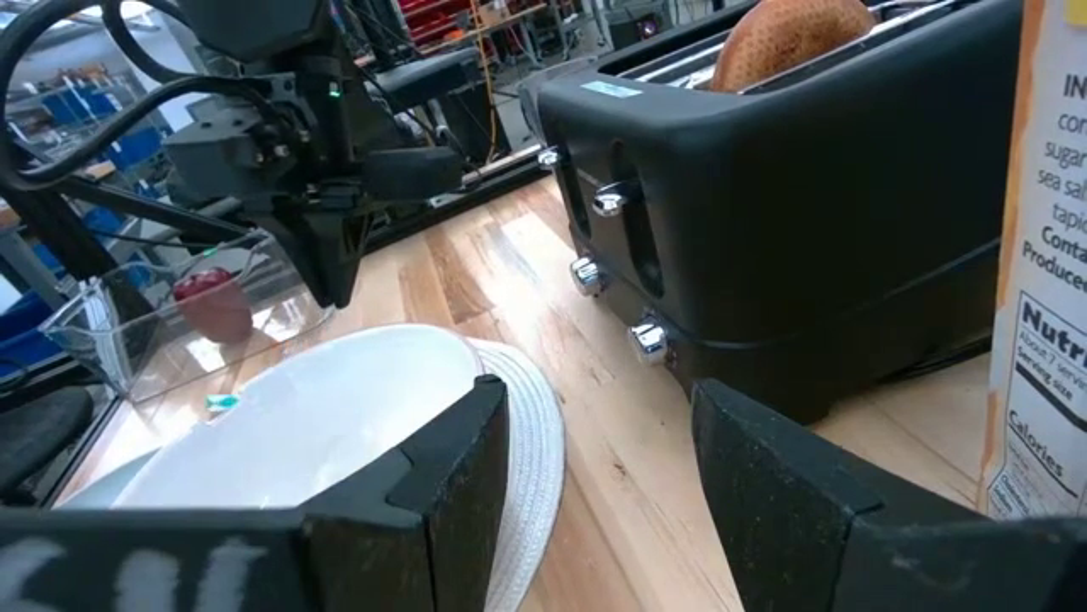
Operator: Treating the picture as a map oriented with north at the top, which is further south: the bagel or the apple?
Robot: the apple
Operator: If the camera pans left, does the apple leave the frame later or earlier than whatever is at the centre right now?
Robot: later
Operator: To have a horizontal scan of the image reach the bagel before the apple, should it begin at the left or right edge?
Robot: right
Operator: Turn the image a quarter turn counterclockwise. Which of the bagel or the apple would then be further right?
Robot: the apple
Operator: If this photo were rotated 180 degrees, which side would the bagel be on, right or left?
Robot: left
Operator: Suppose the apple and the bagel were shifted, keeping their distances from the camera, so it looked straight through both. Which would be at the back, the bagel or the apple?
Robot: the apple
